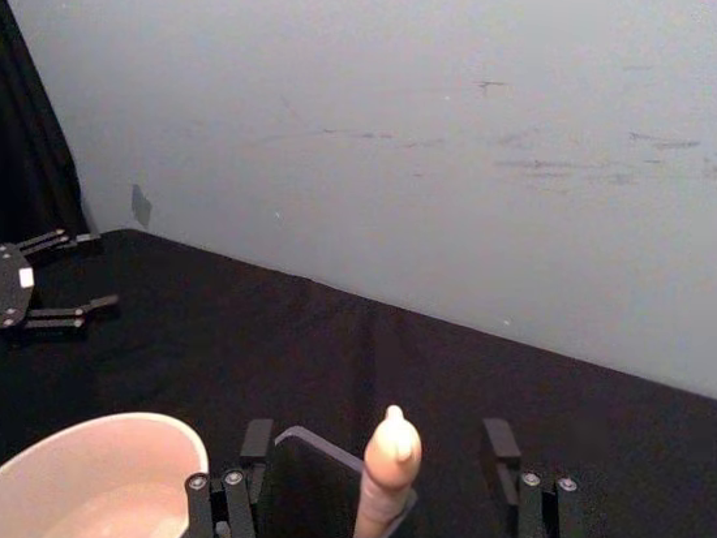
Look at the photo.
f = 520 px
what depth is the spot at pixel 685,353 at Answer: 376 mm.
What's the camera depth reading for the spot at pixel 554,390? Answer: 393 mm.
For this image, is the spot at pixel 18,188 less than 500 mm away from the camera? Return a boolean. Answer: False
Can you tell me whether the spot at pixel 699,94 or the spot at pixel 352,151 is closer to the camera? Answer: The spot at pixel 699,94.
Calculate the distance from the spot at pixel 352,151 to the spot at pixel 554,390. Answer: 280 mm.
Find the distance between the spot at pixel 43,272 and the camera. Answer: 736 mm.
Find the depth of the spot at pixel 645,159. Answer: 341 mm.
